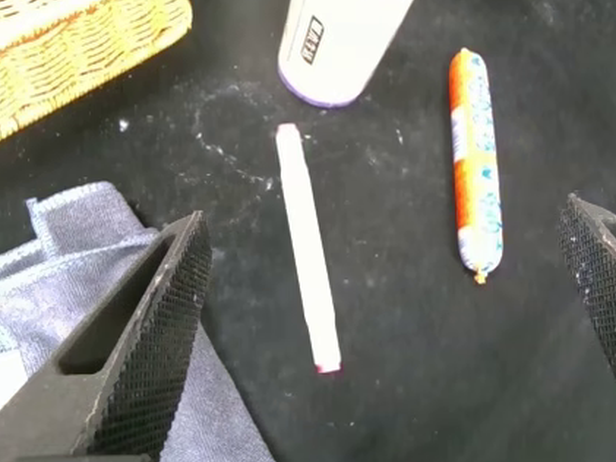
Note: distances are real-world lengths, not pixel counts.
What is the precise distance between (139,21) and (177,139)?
0.223 ft

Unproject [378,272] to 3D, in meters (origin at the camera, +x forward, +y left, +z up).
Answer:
(0.294, -0.044, -0.026)

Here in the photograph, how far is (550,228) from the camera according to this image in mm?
334

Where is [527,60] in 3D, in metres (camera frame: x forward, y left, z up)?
(0.384, -0.185, 0.143)

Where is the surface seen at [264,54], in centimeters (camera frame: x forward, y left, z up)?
(32.7, 2.9, 12.0)

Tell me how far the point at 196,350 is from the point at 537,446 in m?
0.213

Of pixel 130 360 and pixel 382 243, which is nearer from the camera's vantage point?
pixel 130 360

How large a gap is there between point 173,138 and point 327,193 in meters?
0.099

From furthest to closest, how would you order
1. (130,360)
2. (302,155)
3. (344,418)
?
(302,155), (344,418), (130,360)

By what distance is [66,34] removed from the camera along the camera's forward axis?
0.246m

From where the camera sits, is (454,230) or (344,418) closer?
(344,418)

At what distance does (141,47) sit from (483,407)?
302 mm

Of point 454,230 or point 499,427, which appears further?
point 454,230

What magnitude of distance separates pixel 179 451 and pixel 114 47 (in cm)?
21.8

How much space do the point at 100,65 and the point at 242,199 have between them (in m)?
0.110

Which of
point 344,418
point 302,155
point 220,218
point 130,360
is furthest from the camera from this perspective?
point 302,155

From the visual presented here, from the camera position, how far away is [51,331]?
8.91 inches

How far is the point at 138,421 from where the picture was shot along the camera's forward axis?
0.263 ft

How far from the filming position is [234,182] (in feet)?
0.960

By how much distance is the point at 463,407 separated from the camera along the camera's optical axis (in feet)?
0.907

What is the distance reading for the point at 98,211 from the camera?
0.246m

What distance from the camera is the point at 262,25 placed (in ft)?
1.095

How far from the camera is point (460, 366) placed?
0.285 metres
